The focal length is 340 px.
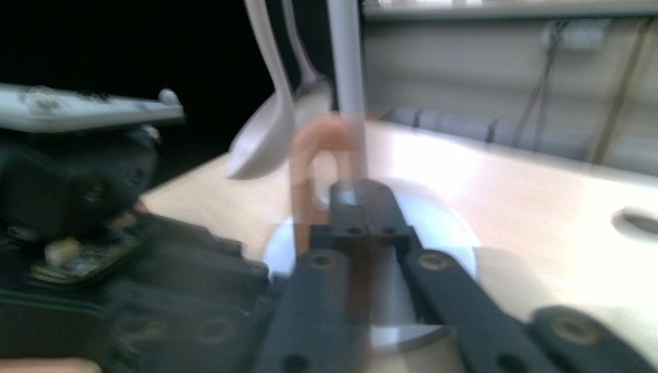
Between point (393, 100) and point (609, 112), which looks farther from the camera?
point (393, 100)

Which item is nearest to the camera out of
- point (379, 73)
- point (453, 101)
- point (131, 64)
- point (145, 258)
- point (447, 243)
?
point (145, 258)

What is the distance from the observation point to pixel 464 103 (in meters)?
1.462

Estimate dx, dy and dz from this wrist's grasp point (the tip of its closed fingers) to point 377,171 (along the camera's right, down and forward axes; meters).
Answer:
(0.063, -0.027, 0.380)

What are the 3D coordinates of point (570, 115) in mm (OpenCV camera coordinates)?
(893, -259, 1236)

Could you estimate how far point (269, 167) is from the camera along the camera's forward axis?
0.780 feet

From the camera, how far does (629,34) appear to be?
1040mm

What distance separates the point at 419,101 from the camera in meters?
1.598

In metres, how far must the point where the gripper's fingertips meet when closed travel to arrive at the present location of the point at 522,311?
0.239

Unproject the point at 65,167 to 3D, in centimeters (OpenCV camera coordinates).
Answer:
(-6.9, -0.5, 8.8)

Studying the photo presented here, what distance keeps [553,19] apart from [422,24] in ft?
1.557

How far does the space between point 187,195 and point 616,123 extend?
1.404m

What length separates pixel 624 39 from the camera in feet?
3.443

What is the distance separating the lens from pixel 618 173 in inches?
50.02

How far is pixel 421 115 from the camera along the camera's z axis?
163.2 centimetres

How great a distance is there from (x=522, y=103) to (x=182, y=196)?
1.314 metres

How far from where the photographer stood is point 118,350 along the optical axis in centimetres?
7.3

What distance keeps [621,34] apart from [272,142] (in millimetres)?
1334

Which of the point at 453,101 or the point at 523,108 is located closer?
the point at 523,108

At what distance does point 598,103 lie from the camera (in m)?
1.167

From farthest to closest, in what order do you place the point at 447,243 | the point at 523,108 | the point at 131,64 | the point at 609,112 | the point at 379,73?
the point at 379,73 → the point at 523,108 → the point at 609,112 → the point at 131,64 → the point at 447,243

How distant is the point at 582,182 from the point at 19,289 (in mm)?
503

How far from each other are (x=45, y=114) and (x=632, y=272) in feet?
1.334

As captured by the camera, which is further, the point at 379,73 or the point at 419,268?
the point at 379,73

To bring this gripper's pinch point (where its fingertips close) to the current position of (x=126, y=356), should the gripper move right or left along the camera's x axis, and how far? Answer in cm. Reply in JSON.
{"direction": "left", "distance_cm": 5.2}

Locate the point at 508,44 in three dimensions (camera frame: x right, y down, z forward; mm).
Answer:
(669, -527, 1247)

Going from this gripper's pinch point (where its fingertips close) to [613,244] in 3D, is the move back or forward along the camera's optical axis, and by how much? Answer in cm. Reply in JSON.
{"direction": "forward", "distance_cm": 20.8}
